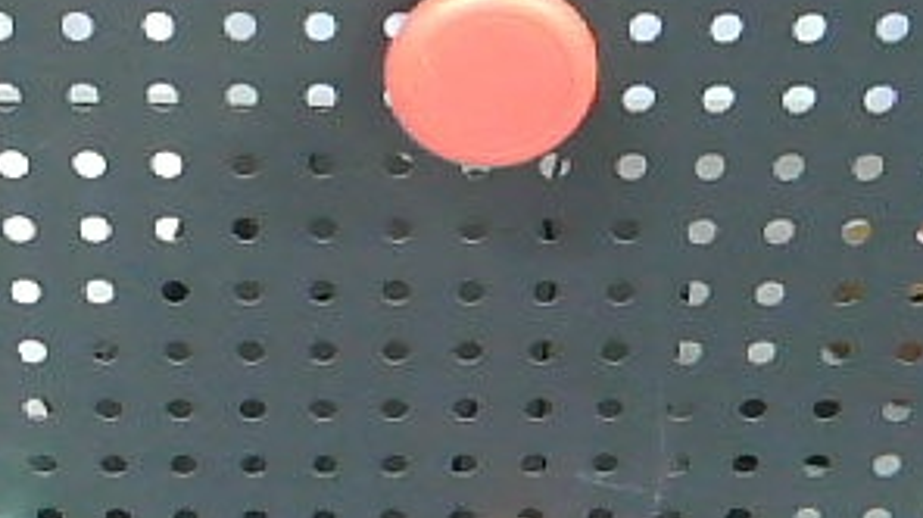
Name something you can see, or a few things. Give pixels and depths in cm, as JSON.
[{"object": "black perforated pegboard panel", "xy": [908, 354], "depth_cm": 33.4}]
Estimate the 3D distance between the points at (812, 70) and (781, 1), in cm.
1.7
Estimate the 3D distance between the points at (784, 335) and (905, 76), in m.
0.065
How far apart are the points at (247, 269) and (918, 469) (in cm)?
16.1
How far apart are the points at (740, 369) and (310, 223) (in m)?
0.101
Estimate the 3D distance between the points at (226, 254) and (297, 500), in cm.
6.8
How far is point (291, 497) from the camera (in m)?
0.351
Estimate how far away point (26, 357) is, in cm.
33.6
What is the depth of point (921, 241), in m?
0.321
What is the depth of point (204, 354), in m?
0.334
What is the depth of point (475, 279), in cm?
32.3
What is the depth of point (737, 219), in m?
0.317
